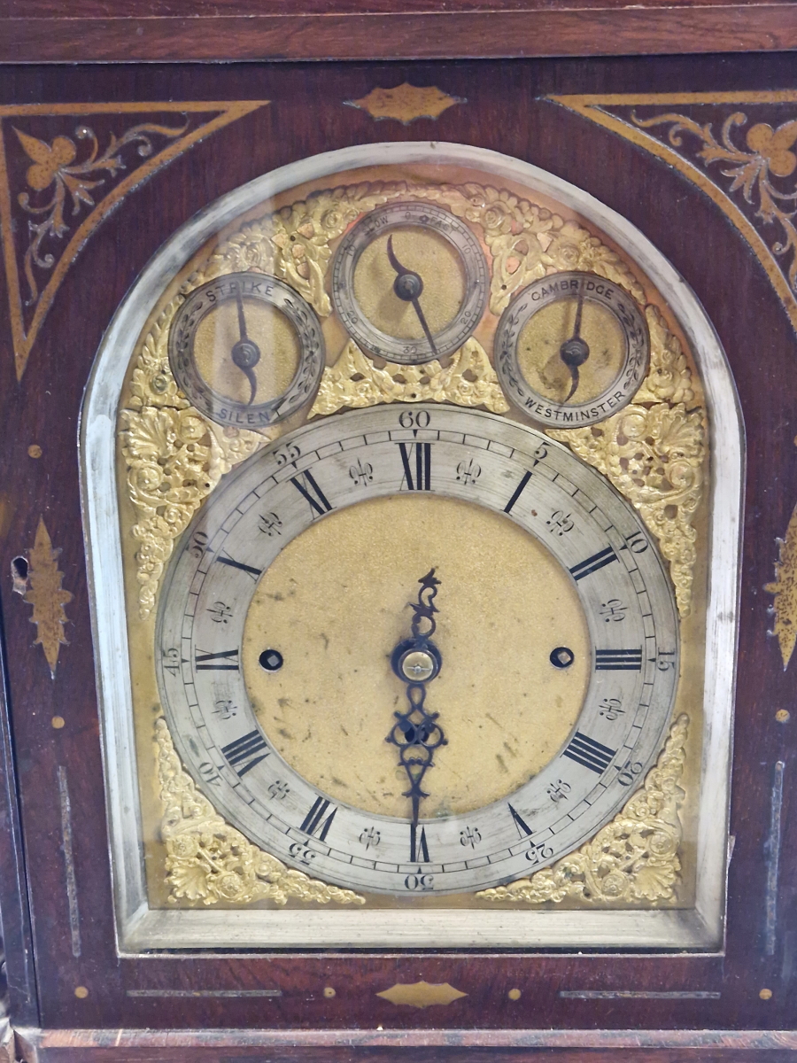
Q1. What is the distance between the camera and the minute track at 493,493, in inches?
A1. 17.2in.

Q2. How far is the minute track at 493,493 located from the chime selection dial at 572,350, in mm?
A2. 55mm.

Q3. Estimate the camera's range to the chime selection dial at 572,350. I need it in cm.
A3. 42.5cm.

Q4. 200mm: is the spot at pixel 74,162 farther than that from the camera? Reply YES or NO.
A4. YES.

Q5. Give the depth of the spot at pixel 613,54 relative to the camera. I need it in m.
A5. 0.397m.

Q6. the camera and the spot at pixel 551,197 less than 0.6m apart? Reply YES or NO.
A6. YES.

